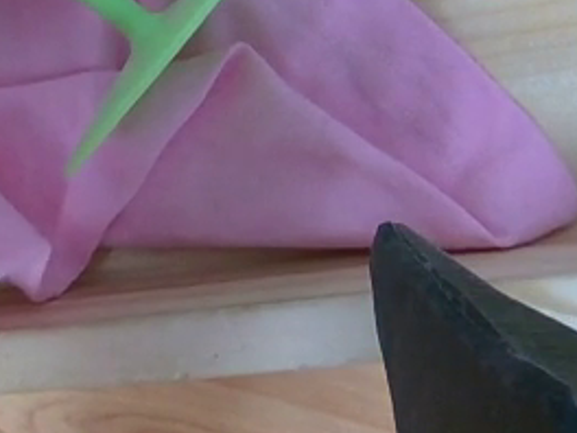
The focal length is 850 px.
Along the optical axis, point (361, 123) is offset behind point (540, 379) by 13.6 centimeters.
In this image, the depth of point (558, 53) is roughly 21.9 centimeters.
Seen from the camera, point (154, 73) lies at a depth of 17.5 centimeters.
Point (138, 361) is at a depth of 20.2 centimeters.
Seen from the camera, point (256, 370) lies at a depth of 19.7 centimeters.
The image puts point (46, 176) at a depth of 22.3 centimeters.
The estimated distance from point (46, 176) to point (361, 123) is 8.4 centimeters.
